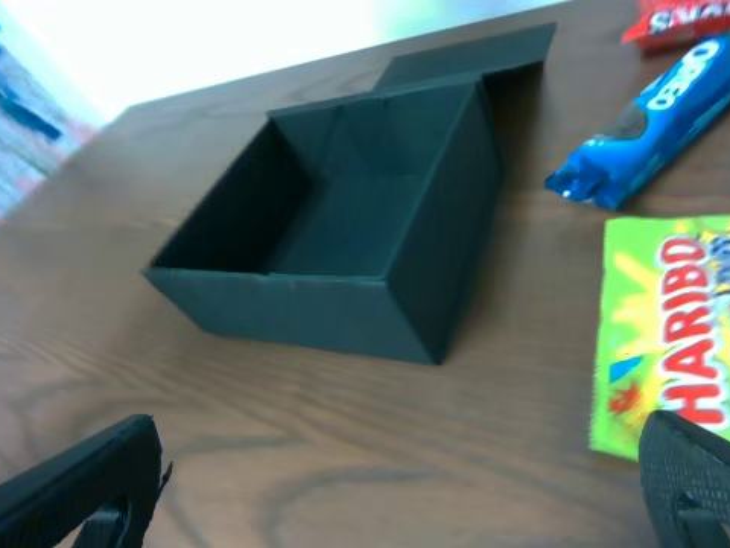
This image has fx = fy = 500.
**Question:** Let me know the depth of the red snack packet at (x=676, y=22).
**Answer:** 37.9 centimeters

**Question:** Should you shift left or right to be lined up with the red snack packet at (x=676, y=22)?
**Answer:** right

**Question:** Looking through the wrist camera, do I go up or down to face the red snack packet at (x=676, y=22) head-on?
**Answer:** up

